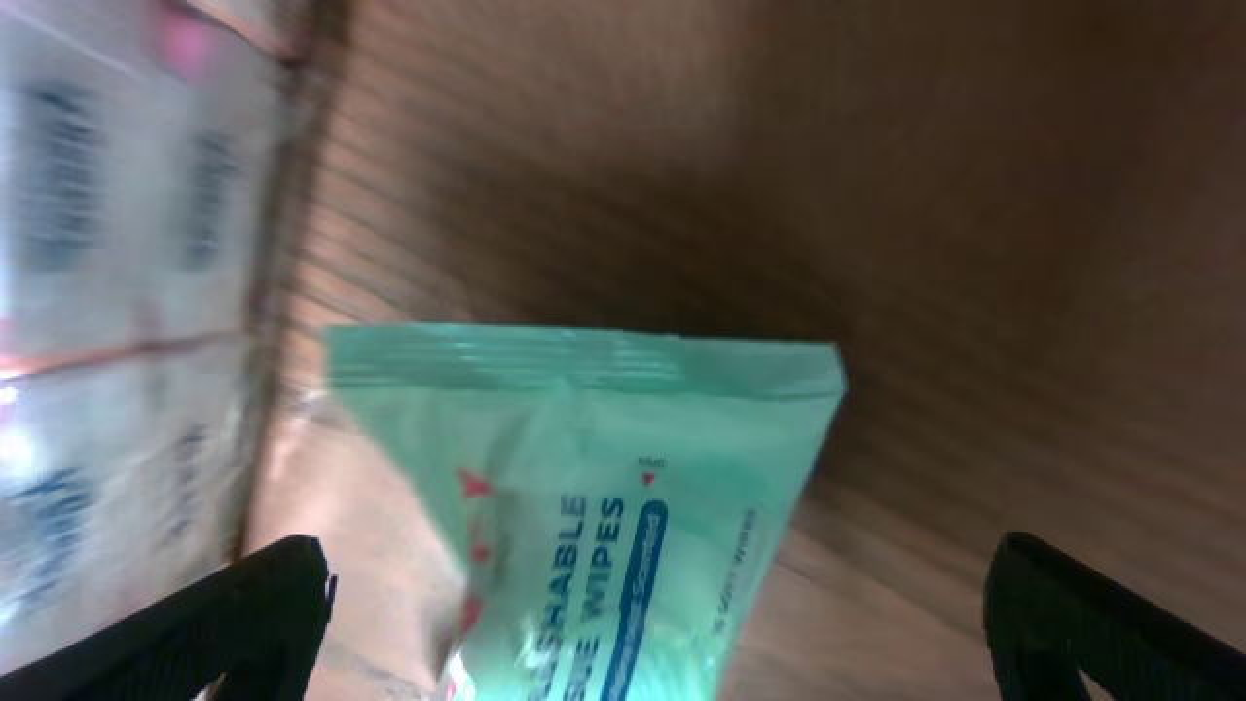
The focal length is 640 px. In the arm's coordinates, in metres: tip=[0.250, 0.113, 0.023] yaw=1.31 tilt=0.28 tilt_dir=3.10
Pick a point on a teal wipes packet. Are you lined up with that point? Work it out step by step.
Teal wipes packet: at (604, 450)
Where the gripper would land: (620, 574)
Error right in the picture ≈ -0.003 m
Error up in the picture ≈ 0.019 m
Picture right, in the arm's axes = (cos(yaw), sin(yaw)) = (cos(1.31), sin(1.31)) = (0.258, 0.966)
Picture up, in the arm's axes = (-sin(yaw), cos(yaw)) = (-0.966, 0.258)
Move = error right × picture right + error up × picture up = -0.003 × (0.258, 0.966) + 0.019 × (-0.966, 0.258) = (-0.019, 0.002) m
Target = tip + move = (0.250, 0.113) + (-0.019, 0.002) = (0.231, 0.115) m
Distance to move = √((-0.019)² + 0.002²) = 0.019 m
Lined up (within 0.02 m)? 0.019 < 0.02, so yes
